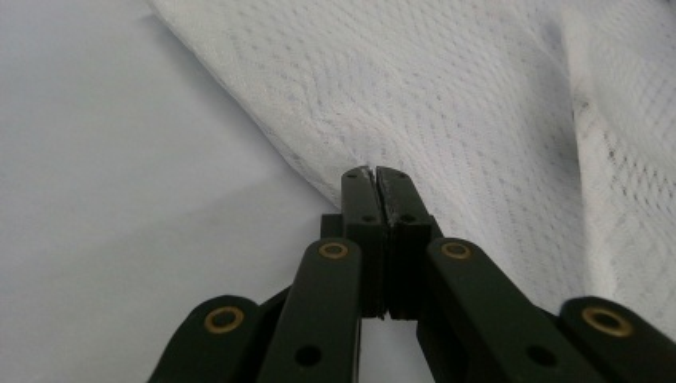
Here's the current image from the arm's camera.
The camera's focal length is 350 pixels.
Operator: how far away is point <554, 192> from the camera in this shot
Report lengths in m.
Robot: I'd say 0.168 m.
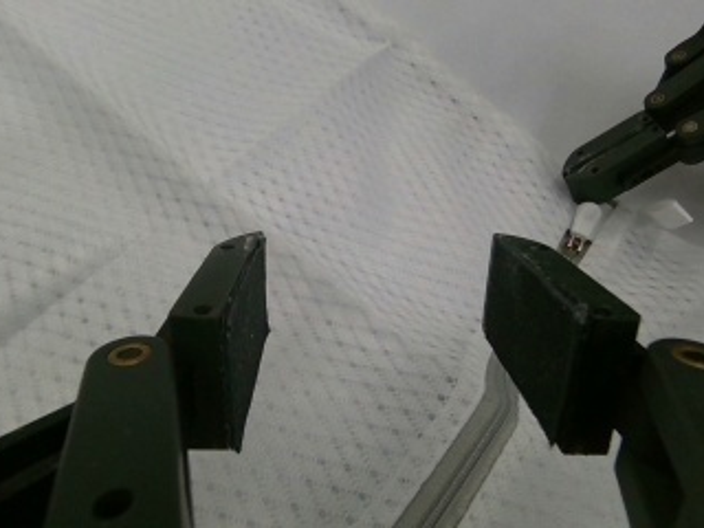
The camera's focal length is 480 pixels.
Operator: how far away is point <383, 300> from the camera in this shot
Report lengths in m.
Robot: I'd say 0.179 m.
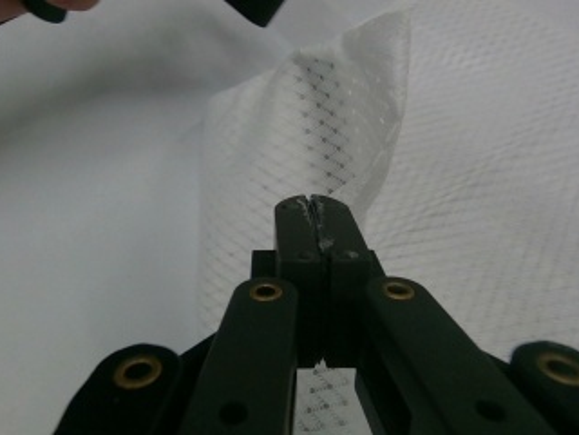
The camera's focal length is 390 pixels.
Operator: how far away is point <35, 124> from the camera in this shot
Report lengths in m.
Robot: I'd say 0.300 m.
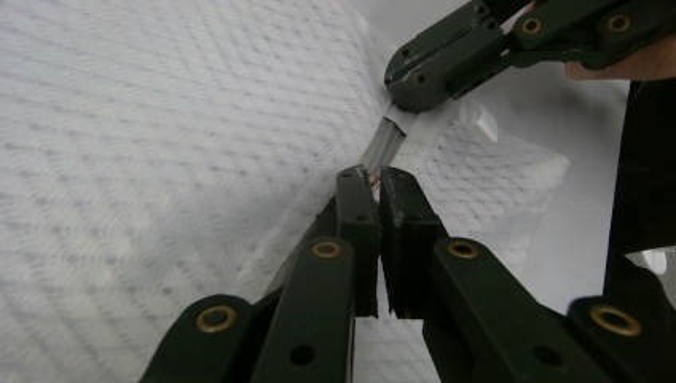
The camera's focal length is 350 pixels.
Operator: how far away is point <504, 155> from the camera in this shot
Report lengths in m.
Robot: I'd say 0.144 m.
